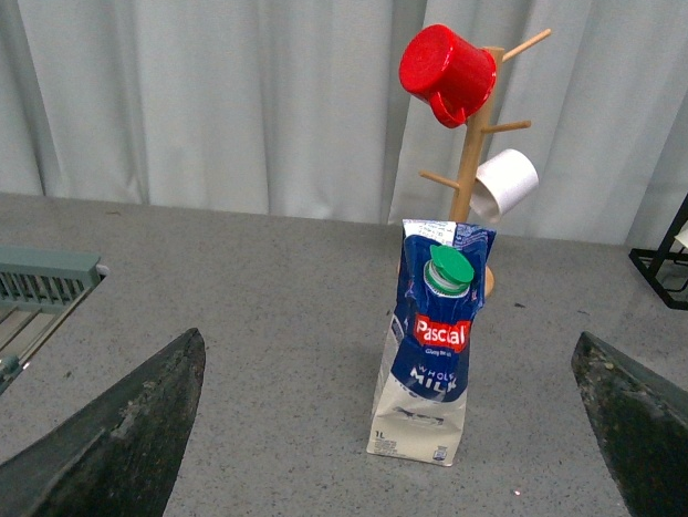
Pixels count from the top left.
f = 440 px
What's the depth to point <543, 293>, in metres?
0.590
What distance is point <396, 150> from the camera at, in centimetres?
66.6
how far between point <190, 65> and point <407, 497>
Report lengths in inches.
23.4
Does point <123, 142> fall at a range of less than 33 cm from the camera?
no
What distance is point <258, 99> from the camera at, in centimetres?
63.8
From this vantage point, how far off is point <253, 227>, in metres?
0.694
